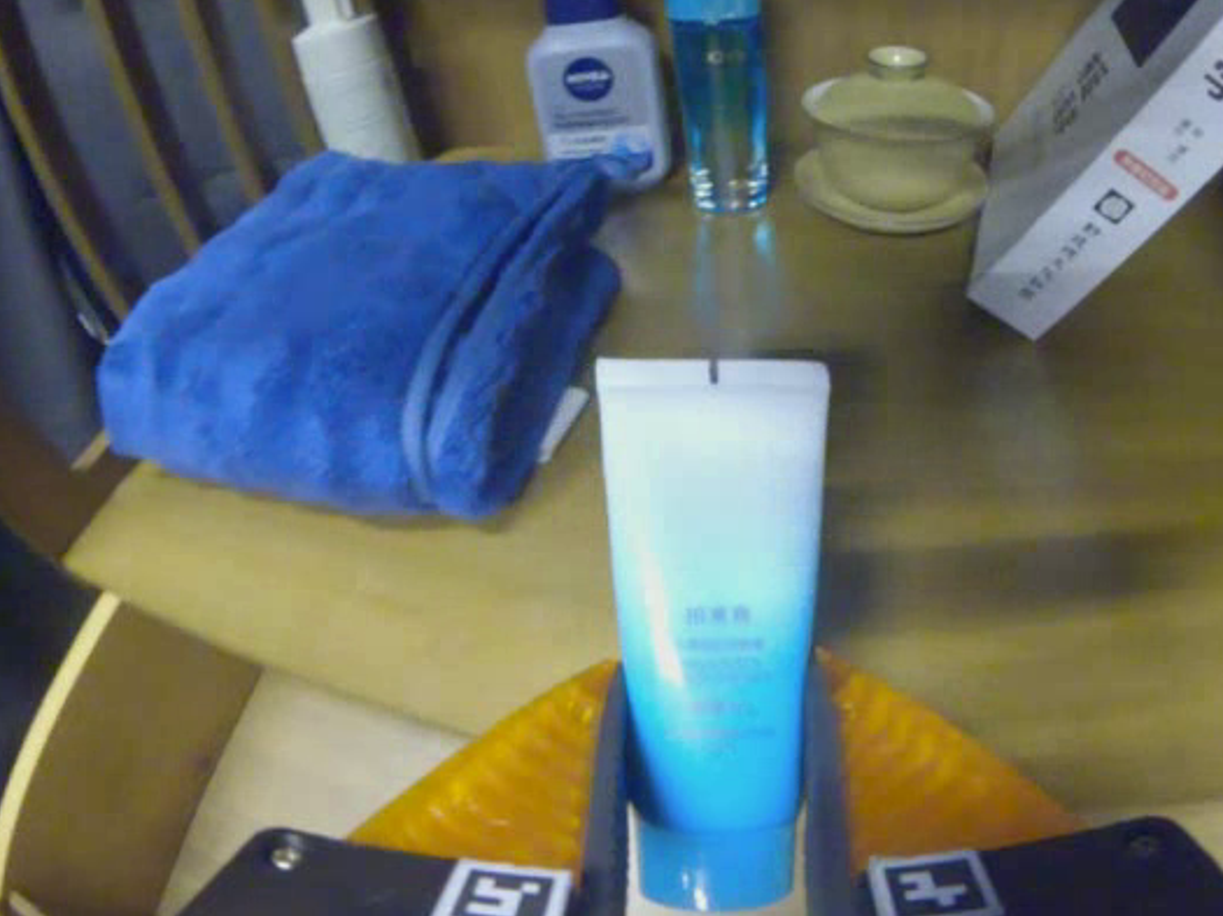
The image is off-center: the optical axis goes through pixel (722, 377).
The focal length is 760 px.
(1) What would the coordinates of the white-and-blue tube be in the camera's reference frame (x right, y forward, z up), in cm?
Solution: (-0.2, 12.2, -3.4)
